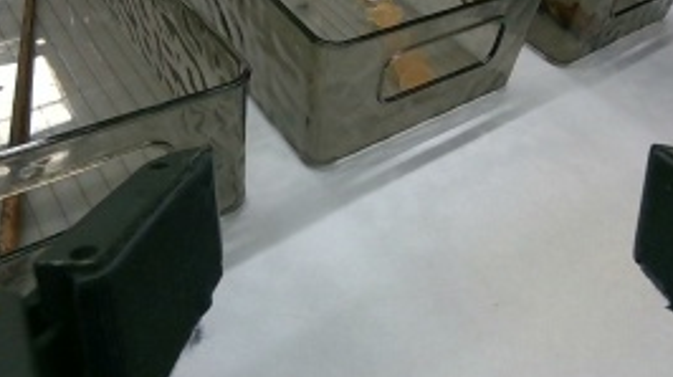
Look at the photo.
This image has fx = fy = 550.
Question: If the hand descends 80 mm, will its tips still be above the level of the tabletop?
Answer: Yes

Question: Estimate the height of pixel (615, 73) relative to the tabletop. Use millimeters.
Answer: 0

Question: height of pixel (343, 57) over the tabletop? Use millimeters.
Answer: 69

